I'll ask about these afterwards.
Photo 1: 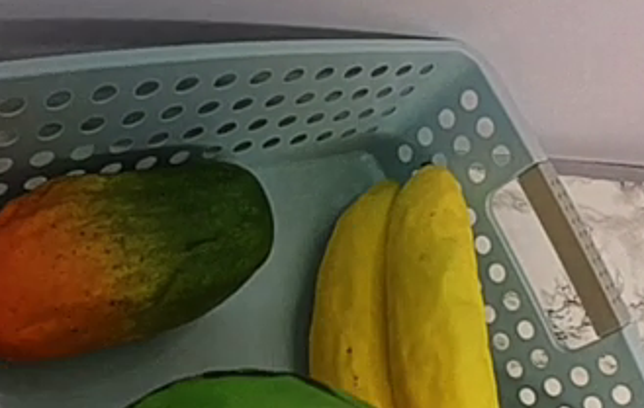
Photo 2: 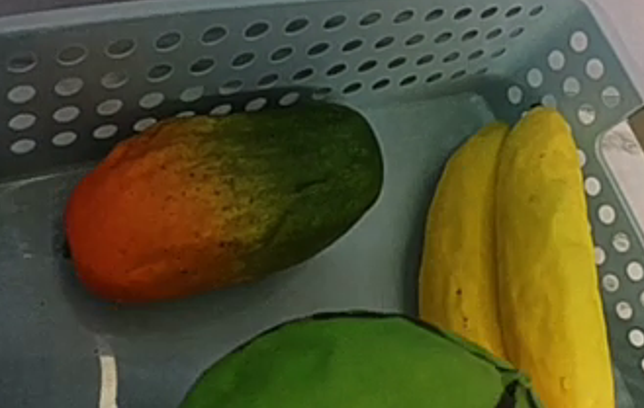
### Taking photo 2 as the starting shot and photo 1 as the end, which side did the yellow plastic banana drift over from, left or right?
right

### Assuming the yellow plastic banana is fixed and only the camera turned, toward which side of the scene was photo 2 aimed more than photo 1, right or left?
left

